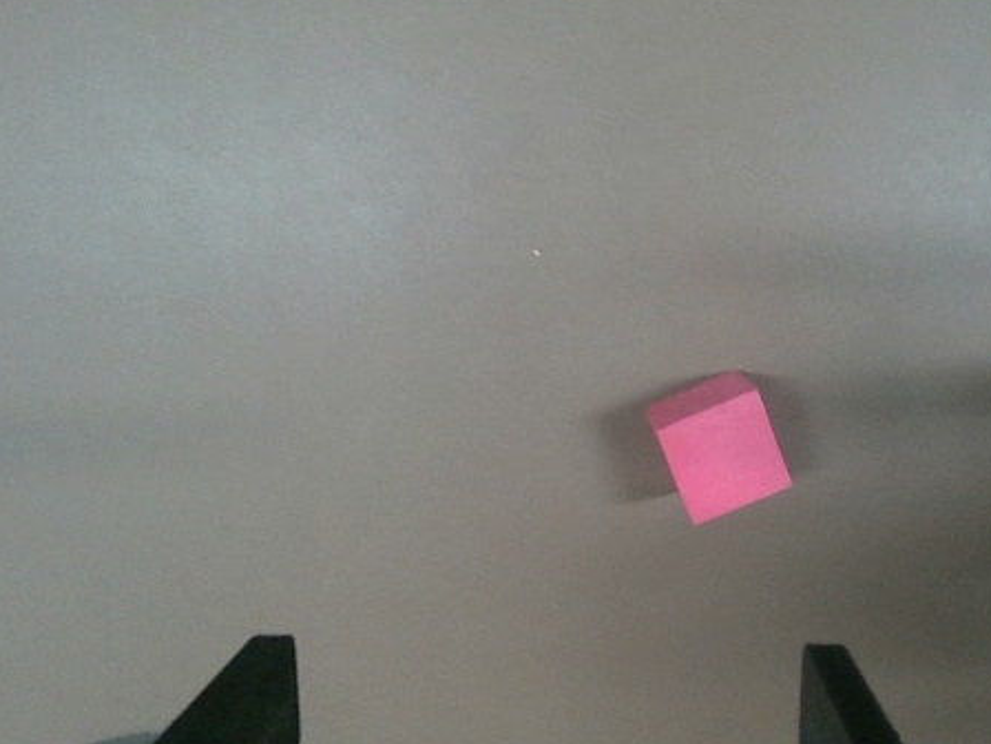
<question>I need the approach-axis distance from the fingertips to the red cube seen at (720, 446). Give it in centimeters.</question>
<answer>30.4 cm</answer>
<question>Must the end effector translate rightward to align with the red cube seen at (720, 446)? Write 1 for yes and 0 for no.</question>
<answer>1</answer>
